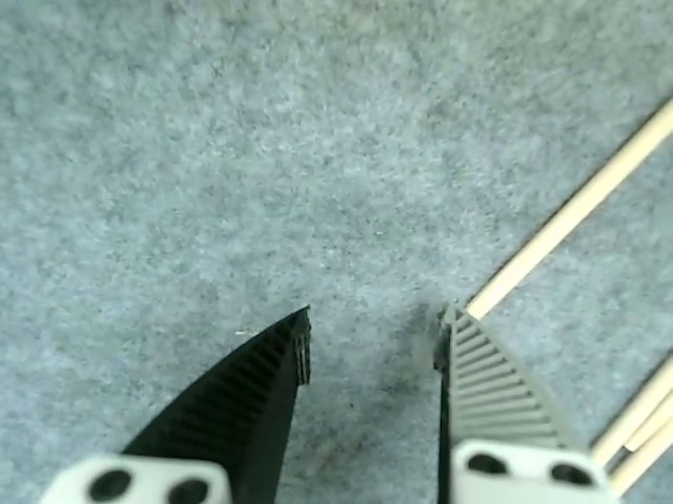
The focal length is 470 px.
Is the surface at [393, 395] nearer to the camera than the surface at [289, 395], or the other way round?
surface at [289, 395]
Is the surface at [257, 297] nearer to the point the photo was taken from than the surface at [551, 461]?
no
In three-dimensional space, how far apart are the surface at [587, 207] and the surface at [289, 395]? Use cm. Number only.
8.6
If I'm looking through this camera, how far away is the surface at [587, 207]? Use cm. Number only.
11.8
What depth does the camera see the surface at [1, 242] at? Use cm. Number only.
12.7
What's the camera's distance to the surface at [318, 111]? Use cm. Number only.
11.3
